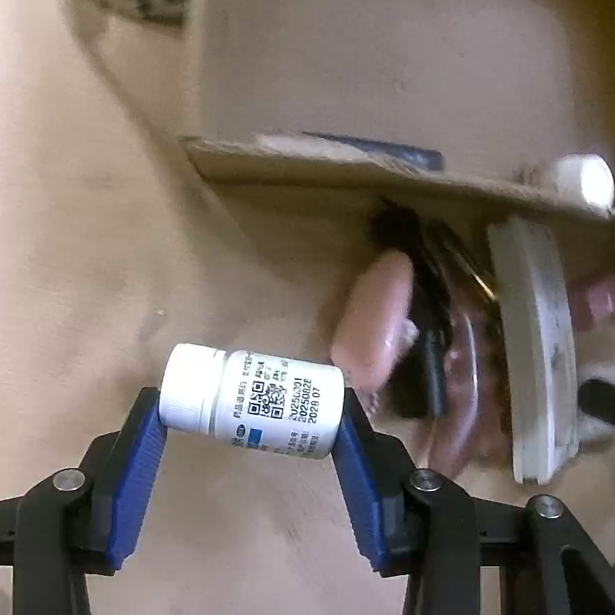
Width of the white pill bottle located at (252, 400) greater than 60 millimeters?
no

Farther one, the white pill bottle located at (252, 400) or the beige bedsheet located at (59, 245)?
The beige bedsheet, I'd say.

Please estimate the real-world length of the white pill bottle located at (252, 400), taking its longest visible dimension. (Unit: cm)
It's about 4.6 centimeters long.

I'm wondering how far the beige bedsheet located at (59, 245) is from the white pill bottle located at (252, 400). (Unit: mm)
It's about 115 millimeters.

